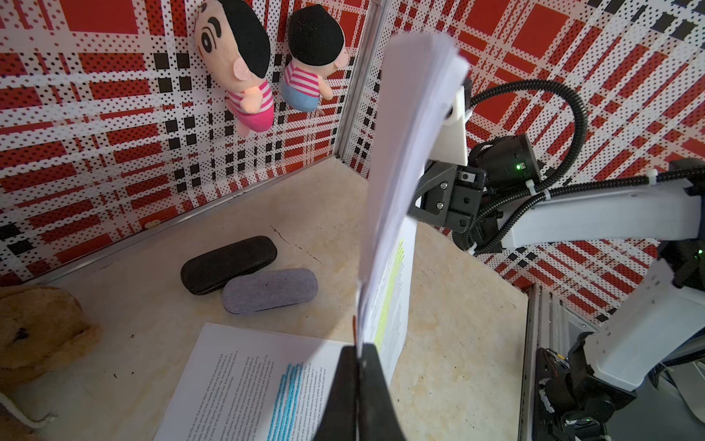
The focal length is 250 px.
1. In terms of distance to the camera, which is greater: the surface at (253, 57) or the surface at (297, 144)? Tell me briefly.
The surface at (297, 144) sits farther back.
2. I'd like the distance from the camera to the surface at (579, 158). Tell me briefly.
Its depth is about 55.6 cm.
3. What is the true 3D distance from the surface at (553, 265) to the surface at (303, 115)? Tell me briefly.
Somewhere around 79.3 cm.
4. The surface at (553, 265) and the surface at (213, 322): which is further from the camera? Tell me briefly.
The surface at (553, 265) is farther.
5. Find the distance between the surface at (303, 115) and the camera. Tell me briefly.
Approximately 69.1 cm.
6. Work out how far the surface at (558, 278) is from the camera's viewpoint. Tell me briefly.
Depth: 68.5 cm.
